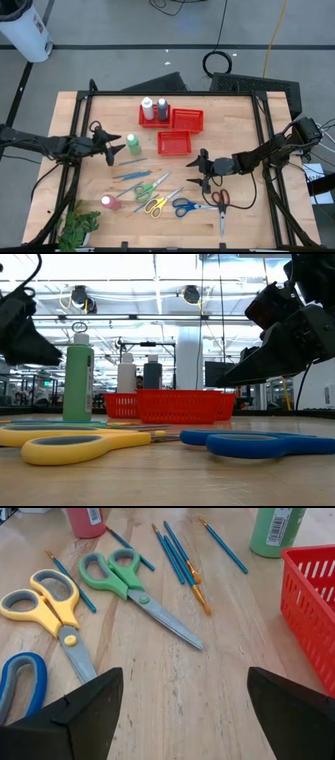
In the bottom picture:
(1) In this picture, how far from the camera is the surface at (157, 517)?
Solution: I'd say 40.2 centimeters.
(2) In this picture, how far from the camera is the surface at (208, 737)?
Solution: I'd say 15.2 centimeters.
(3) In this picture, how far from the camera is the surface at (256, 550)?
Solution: I'd say 30.2 centimeters.
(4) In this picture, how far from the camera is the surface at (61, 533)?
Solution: I'd say 36.8 centimeters.
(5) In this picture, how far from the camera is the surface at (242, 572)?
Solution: I'd say 28.0 centimeters.
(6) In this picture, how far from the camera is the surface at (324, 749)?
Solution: I'd say 6.4 centimeters.
